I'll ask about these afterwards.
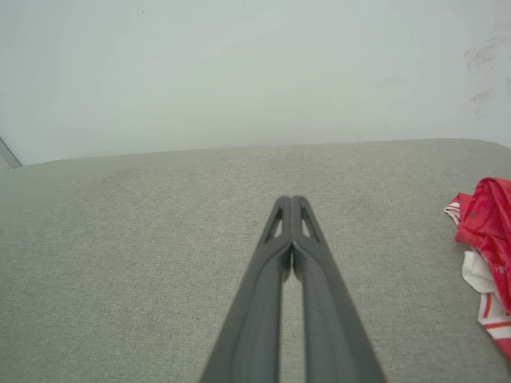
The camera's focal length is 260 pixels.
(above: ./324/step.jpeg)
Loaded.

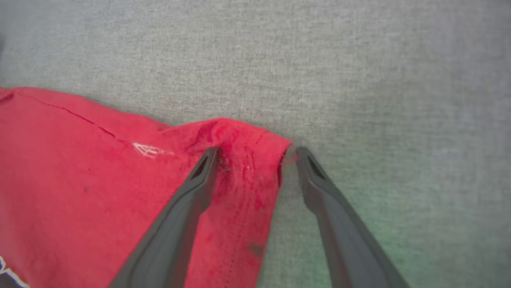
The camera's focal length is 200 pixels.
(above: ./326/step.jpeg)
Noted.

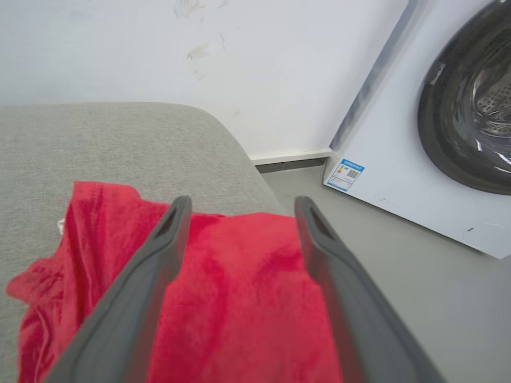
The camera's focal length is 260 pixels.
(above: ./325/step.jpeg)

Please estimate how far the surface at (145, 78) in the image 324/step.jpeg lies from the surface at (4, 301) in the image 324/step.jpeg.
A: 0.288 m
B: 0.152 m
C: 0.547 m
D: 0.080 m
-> C: 0.547 m
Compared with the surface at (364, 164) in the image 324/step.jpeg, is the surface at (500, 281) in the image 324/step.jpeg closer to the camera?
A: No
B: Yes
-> B: Yes
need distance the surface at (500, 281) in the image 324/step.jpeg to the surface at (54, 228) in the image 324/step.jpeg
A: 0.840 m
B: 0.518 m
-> B: 0.518 m
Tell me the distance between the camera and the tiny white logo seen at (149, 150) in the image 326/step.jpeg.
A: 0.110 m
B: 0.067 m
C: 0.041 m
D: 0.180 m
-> A: 0.110 m
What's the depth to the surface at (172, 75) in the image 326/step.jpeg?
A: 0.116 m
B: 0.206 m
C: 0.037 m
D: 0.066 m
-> A: 0.116 m
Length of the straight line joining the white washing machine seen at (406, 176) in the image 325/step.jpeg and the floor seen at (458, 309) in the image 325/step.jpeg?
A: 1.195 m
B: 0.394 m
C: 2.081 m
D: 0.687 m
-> B: 0.394 m
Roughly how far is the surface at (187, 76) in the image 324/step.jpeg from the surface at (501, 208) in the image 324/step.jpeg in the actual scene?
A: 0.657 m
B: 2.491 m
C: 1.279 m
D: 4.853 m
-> A: 0.657 m
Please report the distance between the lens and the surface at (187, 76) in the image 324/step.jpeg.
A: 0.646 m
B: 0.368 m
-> A: 0.646 m
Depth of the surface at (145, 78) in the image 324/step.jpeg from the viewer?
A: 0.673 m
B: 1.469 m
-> A: 0.673 m
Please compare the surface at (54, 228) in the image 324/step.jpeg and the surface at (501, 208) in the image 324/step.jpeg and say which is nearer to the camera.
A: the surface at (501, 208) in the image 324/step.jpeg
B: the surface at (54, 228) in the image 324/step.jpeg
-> A: the surface at (501, 208) in the image 324/step.jpeg
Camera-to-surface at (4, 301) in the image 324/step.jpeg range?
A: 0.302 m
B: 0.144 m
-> A: 0.302 m
